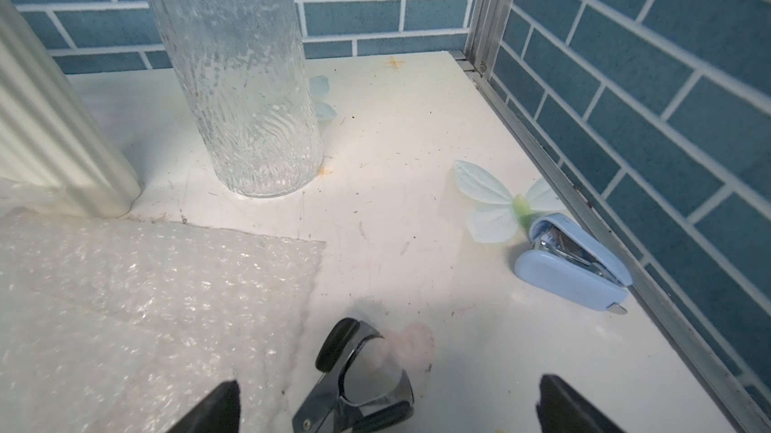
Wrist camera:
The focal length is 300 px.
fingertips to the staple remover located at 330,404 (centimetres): 6
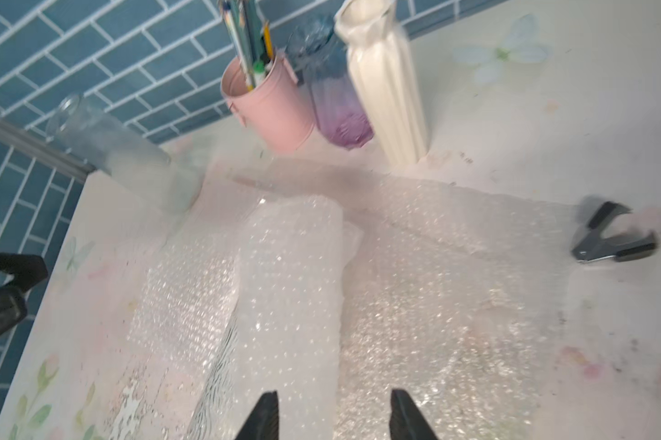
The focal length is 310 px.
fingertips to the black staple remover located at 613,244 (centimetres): 31
